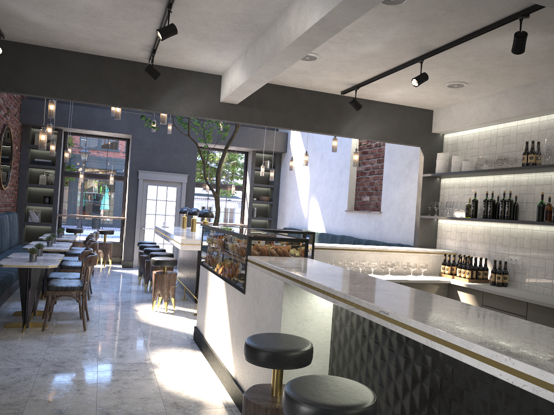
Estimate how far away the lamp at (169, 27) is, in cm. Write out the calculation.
Edge pixels: (168, 11), (177, 33)
Physical span ~ 17.5 cm
Span in the image = sqrt((177 - 168)**2 + (33 - 11)**2) = 24 px
Focal length ~ 480 px
Depth = focal length * physical span / span in the image = 480 * 17.5 / 24 = 350.0 cm
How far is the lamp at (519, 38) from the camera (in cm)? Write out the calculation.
Edge pixels: (522, 17), (515, 54)
Physical span ~ 26.1 cm
Span in the image = sqrt((522 - 515)**2 + (54 - 17)**2) = 38 px
Depth = focal length * physical span / span in the image = 480 * 26.1 / 38 = 329.7 cm
